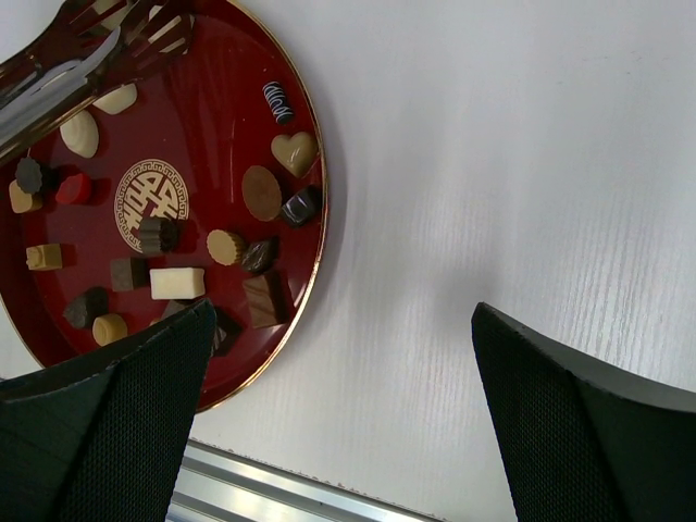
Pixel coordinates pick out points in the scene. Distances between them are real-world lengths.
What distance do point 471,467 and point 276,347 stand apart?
0.13 metres

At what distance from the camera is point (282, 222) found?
0.902ft

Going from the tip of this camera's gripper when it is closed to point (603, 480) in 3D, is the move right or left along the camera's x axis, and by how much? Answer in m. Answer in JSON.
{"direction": "right", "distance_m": 0.047}

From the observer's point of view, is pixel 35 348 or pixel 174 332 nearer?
pixel 174 332

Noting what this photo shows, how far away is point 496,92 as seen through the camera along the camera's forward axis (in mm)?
234

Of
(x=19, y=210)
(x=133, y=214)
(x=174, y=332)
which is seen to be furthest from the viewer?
(x=19, y=210)

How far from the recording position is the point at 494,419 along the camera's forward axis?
5.01 inches

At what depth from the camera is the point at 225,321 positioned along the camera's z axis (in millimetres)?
285

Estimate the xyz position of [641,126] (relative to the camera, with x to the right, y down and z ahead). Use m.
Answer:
(0.147, -0.068, 0.213)

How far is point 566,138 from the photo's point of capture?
0.735 ft

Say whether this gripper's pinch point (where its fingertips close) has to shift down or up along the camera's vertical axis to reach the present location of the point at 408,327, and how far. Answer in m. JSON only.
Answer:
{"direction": "down", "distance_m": 0.022}

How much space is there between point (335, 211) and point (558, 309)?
14.0cm

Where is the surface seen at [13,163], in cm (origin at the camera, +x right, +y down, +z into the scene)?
(-27.7, -8.0, 34.8)

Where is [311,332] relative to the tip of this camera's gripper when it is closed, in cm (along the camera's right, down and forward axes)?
(-2.2, 2.8, 12.7)

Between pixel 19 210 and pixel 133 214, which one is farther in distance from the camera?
pixel 19 210

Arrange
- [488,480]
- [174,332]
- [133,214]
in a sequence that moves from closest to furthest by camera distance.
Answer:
1. [174,332]
2. [488,480]
3. [133,214]

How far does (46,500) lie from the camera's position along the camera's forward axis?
0.07 meters

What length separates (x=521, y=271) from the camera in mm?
234

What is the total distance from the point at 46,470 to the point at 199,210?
24.7 centimetres

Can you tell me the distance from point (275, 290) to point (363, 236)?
0.07m

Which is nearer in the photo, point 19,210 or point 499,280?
point 499,280

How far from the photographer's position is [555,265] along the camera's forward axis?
228 mm

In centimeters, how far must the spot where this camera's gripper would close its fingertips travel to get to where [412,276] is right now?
11.2

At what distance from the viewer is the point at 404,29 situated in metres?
0.25

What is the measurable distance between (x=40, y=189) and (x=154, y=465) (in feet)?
1.02

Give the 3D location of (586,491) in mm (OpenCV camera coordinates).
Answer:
(44, 43, 78)

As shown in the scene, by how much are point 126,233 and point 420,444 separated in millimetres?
257
